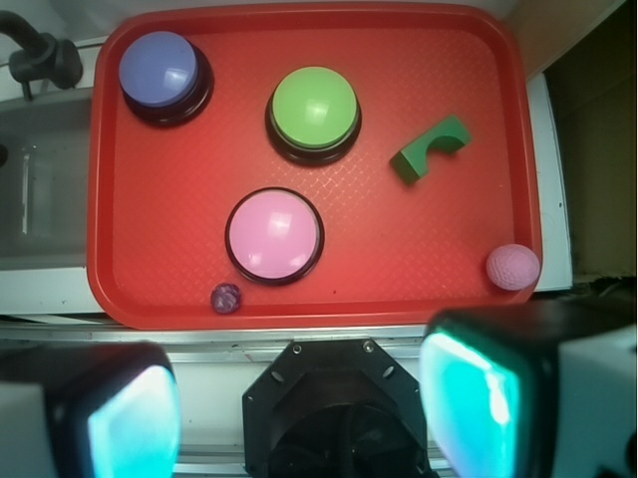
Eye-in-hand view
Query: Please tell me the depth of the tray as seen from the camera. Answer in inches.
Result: Approx. 11.8 inches
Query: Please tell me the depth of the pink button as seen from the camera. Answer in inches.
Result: Approx. 10.5 inches
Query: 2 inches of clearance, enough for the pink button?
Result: No
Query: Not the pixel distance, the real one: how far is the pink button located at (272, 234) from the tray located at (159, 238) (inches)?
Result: Approx. 4.5 inches
